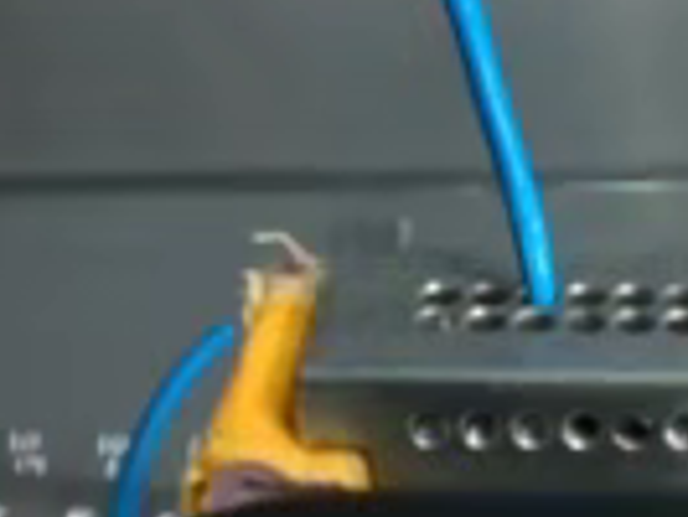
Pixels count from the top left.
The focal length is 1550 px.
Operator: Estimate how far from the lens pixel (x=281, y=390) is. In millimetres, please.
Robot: 124 millimetres.
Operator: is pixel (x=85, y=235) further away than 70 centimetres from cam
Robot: No.
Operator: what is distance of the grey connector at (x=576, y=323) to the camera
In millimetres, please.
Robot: 121 millimetres.
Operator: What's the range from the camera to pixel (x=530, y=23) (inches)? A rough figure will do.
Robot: 11 inches.
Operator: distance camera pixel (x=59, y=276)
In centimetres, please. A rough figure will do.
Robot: 33 centimetres.
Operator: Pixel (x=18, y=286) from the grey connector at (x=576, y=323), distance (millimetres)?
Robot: 232 millimetres.
